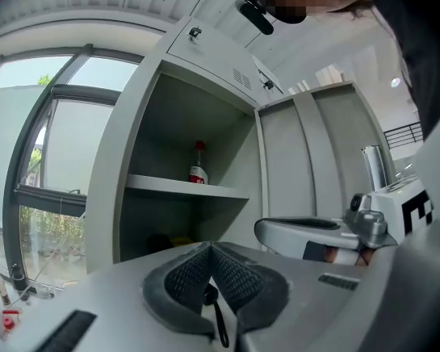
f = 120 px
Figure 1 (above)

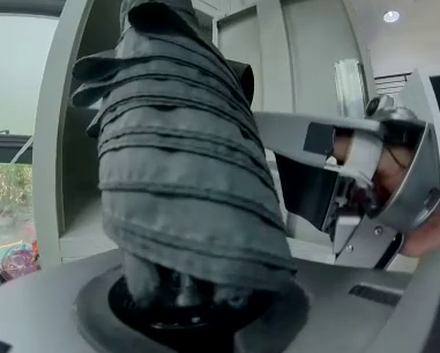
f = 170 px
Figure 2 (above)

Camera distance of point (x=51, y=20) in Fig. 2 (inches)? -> Roughly 18.1 inches.
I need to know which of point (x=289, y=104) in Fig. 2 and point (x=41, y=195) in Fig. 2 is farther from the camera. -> Point (x=289, y=104) in Fig. 2 is further away.
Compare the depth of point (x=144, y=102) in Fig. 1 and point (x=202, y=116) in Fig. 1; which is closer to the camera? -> The nearer one is point (x=144, y=102) in Fig. 1.
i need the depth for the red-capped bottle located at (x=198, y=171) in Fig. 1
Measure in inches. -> It's about 17.6 inches away.
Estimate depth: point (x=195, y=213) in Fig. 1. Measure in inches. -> Roughly 20.4 inches from the viewpoint.
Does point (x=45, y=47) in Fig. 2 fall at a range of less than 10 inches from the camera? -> no
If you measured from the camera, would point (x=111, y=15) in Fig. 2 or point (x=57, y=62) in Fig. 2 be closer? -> Looks like point (x=57, y=62) in Fig. 2.
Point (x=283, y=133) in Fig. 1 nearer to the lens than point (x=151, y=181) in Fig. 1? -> no
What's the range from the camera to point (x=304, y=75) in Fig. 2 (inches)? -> 9.1 inches, roughly.
